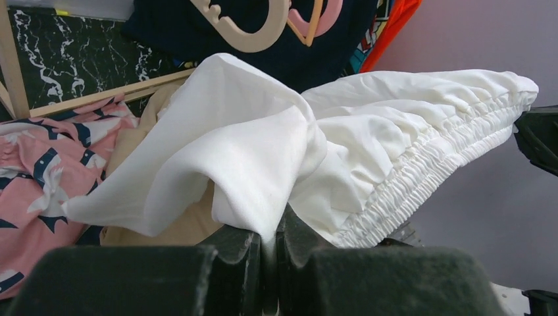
Query: In three-dimensional space, how far apart are point (39, 129) and point (364, 56) (mm)? A rough figure will do. Just the number.
Result: 547
Query: In three-dimensional space, how far apart are point (455, 113) and point (57, 266) (mm)? A rough figure will do. Just the number.
Result: 263
Query: In three-dimensional space, how far apart are point (527, 232) and point (426, 90) (mm)? A rough figure will do. Just the number.
Result: 641
Query: For this image, determine the depth of point (57, 266). (in mm) A rough figure will do. Just the number.
Result: 32
Query: What distance is point (39, 129) from the camera at (mm)? A rough figure will do. Just the number.
Result: 418
Query: What distance is point (81, 62) from the camera at (mm)? A rough figure will do. Just the number.
Result: 568
Query: camera to point (527, 232) distance pls
(in mm) A rough figure will do. Just the number.
Result: 638
Query: Where along the depth axis is point (455, 113), counting from the camera (mm)? A rough figure will do. Just the number.
Result: 227
